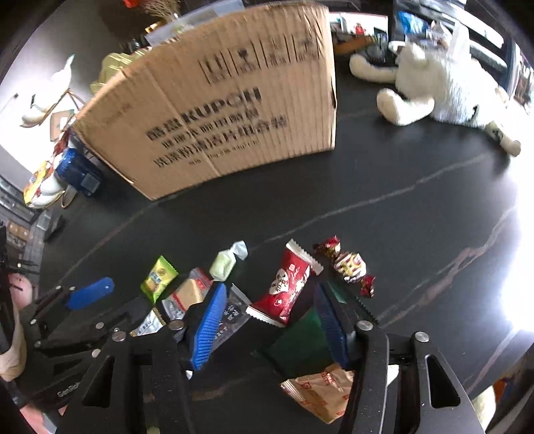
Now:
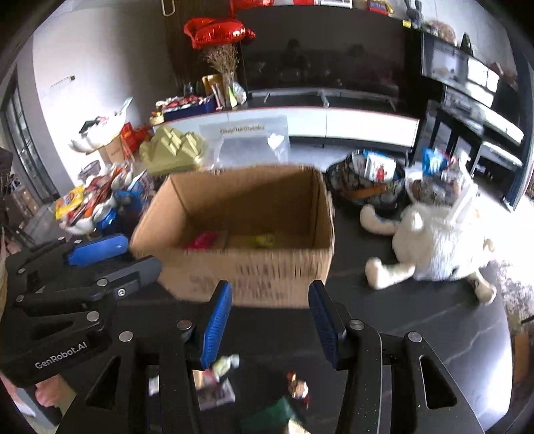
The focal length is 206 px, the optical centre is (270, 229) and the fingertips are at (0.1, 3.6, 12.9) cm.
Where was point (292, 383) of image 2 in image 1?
[337, 254]
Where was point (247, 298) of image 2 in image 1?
[235, 146]
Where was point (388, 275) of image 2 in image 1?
[407, 106]
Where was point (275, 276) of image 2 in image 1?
[261, 66]
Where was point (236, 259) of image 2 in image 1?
[196, 47]
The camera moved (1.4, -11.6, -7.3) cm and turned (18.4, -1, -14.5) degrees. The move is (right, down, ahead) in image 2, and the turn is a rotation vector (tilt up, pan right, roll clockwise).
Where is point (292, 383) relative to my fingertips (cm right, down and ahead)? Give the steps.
In image 1: (337, 254)
Lens distortion: too large to triangulate
Estimated depth ≈ 20.9 cm
Right of the camera ≈ 2.8 cm
Down from the camera ≈ 19.6 cm
Offset = (right, down, depth) − fingertips = (2.8, 19.6, 20.9) − (0.1, 3.6, 12.9) = (2.7, 16.0, 8.0) cm
Between the fingers? no
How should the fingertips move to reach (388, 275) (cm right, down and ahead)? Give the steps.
In image 1: (407, 106)
Lens distortion: too large to triangulate
Estimated depth ≈ 28.2 cm
Right of the camera ≈ 18.8 cm
Down from the camera ≈ 7.3 cm
Offset = (right, down, depth) − fingertips = (18.8, 7.3, 28.2) − (0.1, 3.6, 12.9) = (18.7, 3.7, 15.3) cm
Between the fingers? no
